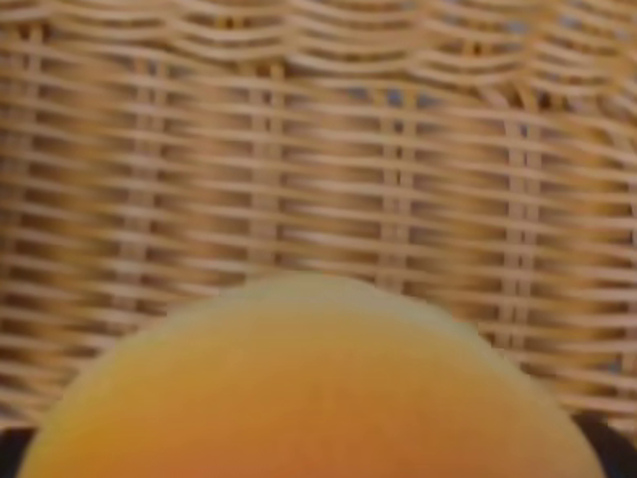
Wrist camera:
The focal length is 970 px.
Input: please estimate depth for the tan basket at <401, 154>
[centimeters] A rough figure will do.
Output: 20 centimeters.
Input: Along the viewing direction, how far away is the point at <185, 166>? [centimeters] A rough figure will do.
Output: 19 centimeters.
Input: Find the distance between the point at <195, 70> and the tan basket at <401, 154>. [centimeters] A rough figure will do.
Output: 4 centimeters.
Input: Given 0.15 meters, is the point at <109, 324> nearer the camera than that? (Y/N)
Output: N.
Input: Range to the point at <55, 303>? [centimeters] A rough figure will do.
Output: 19 centimeters.
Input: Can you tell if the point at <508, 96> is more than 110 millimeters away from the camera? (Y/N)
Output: Y.
